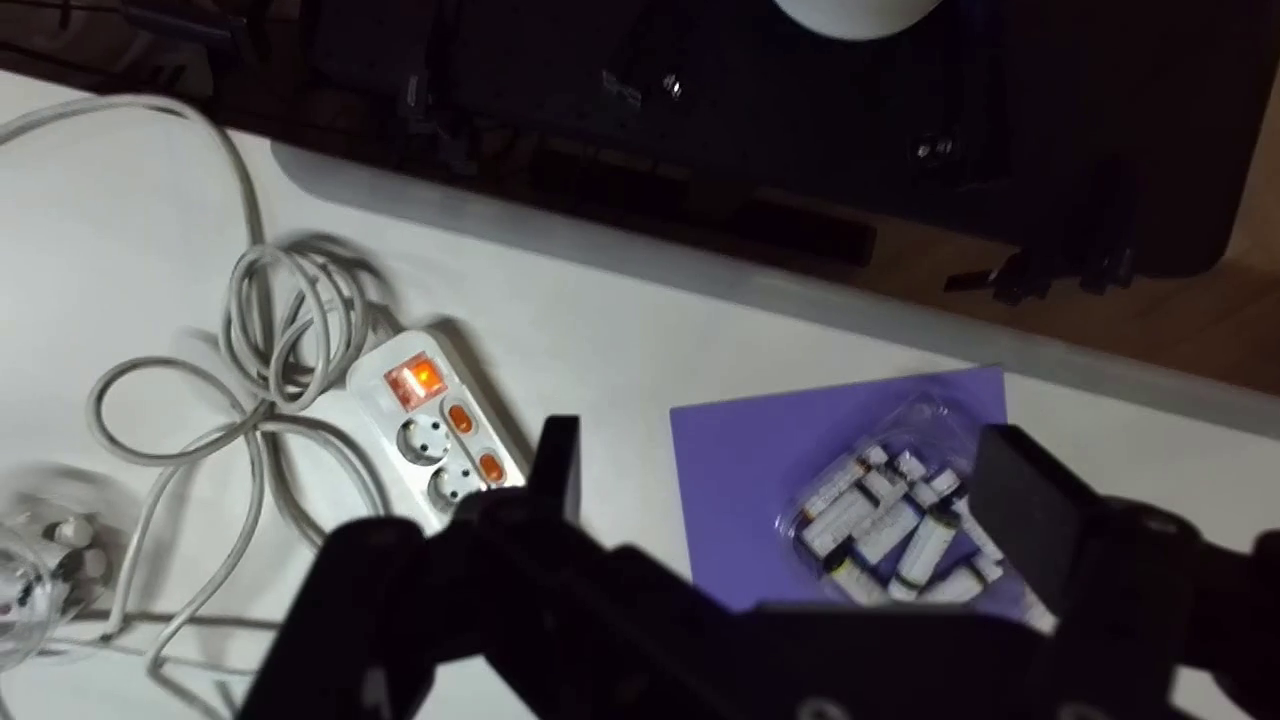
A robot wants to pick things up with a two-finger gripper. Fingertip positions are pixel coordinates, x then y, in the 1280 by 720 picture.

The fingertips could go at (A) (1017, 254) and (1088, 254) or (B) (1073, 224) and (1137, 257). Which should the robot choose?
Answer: B

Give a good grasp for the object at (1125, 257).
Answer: [[1069, 228], [1140, 228]]

